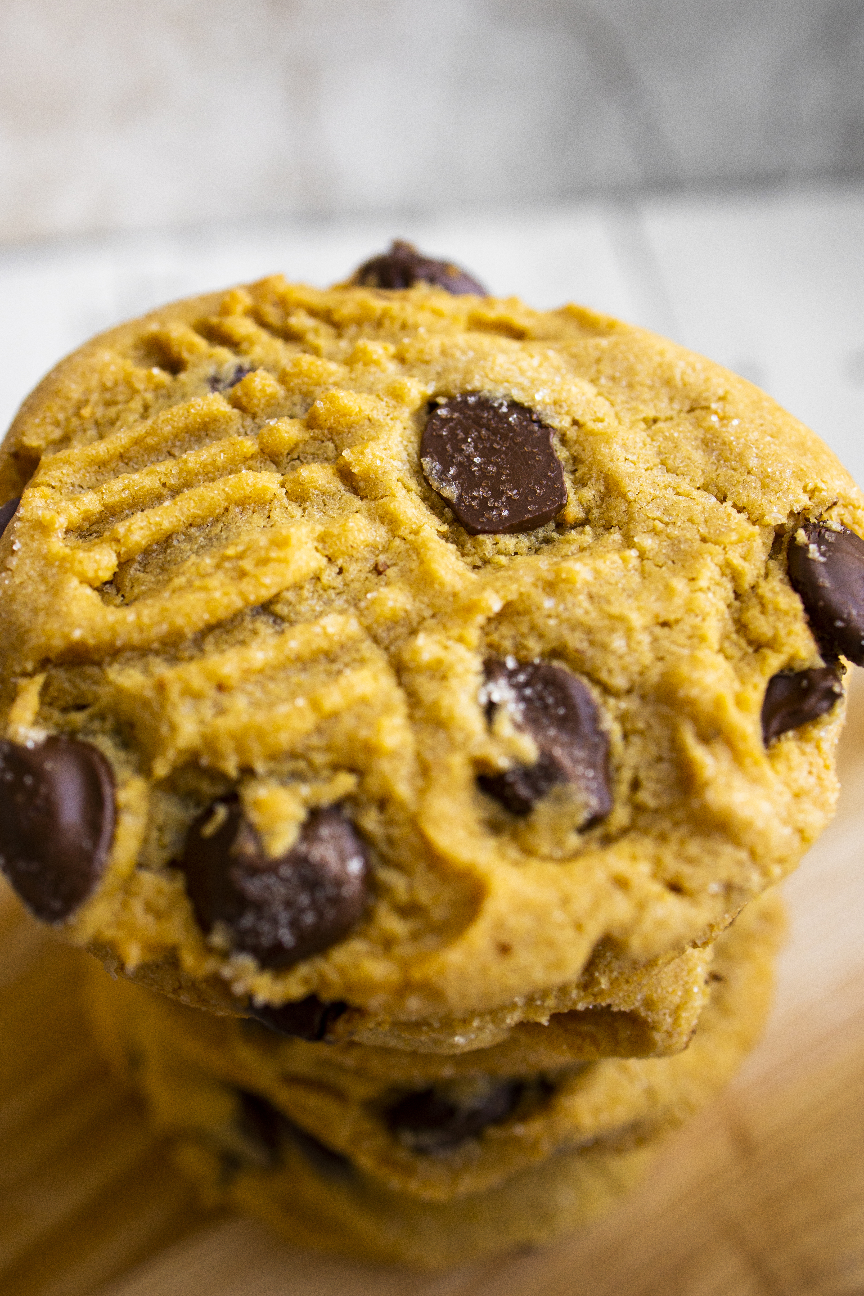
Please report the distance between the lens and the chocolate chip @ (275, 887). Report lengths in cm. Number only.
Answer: 13.2
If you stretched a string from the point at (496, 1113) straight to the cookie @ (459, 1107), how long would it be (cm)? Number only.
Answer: 0.5
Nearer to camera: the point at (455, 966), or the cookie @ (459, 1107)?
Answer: point at (455, 966)
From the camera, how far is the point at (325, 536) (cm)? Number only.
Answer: 14.5
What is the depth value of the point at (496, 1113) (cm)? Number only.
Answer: 18.0
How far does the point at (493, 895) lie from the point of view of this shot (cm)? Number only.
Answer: 13.3
